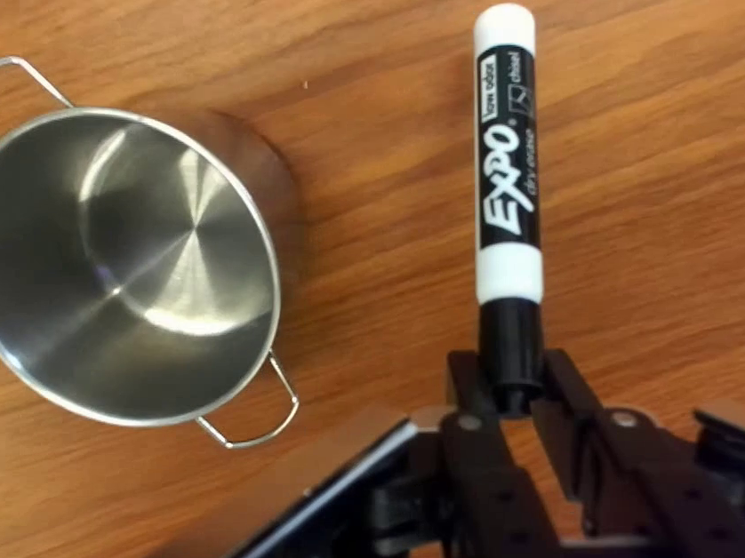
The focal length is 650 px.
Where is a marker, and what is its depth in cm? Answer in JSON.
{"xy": [508, 247], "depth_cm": 16.6}
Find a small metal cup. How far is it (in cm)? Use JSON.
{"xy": [116, 254], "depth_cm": 26.1}
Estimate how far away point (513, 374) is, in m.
0.155
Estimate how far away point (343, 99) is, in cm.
24.2
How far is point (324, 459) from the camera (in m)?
0.114
